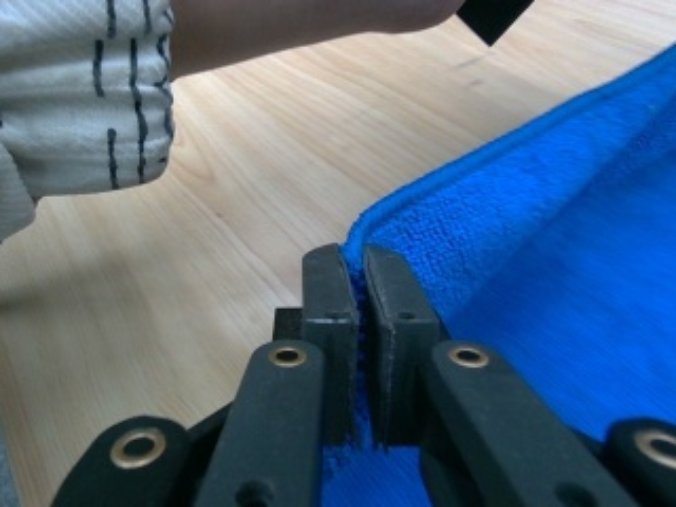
- What distance is the point at (575, 68) from the camera at? Measure in centimetres.
- 29.9 centimeters
- Quick sanity check: the point at (62, 332) more than 30 centimeters out from the camera? Yes or no?
- No
- does the point at (279, 237) sit closer to the lens than the point at (313, 362) does
Yes or no?
- No
- What is the depth value of the point at (400, 396)? Measure in centimetres.
- 7.7 centimeters
- How far away does the point at (41, 415) sit from the point where this was shot? Measure in centimetres.
- 16.3 centimeters
- How much distance lies between the point at (400, 396) and the point at (62, 332), point to point? Measure in centimetres.
- 16.7 centimeters
